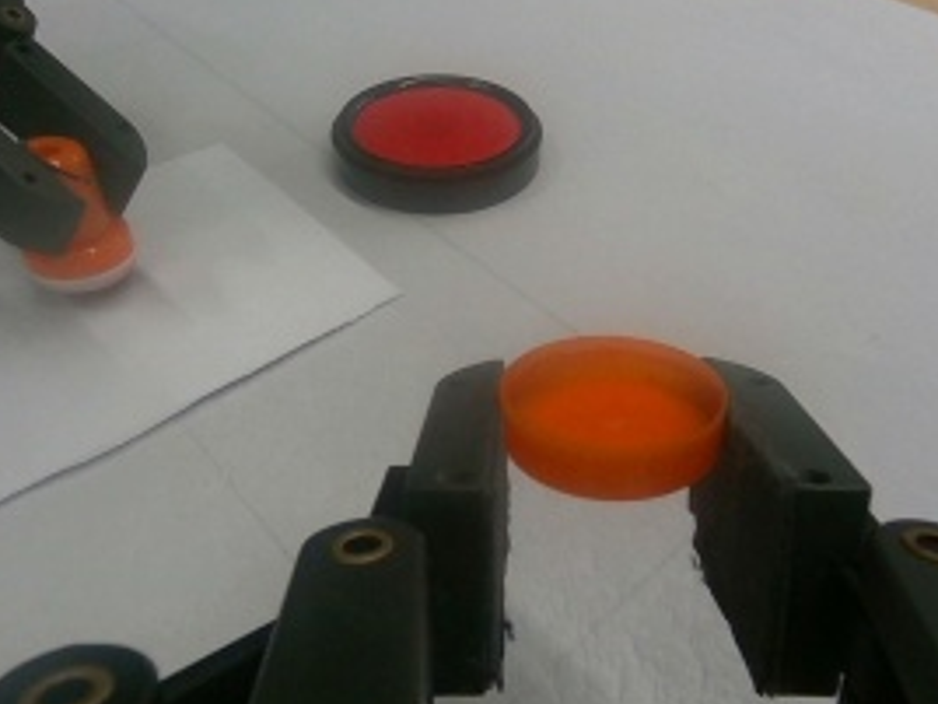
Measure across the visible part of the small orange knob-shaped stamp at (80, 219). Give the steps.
Physical span ≈ 3.5 cm
Edge pixels: (80, 148), (80, 292)
Span in the image = 292 - 148 = 144 px
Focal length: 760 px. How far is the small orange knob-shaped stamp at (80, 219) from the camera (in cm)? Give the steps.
Depth = focal length × physical span / span in the image = 760 × 3.5 / 144 = 18.5 cm
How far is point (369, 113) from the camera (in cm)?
25.6
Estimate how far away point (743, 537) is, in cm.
8.2
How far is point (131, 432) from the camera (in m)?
0.174
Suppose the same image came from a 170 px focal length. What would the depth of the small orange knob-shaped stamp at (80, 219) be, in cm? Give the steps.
Depth = focal length × physical span / span in the image = 170 × 3.5 / 144 = 4.1 cm
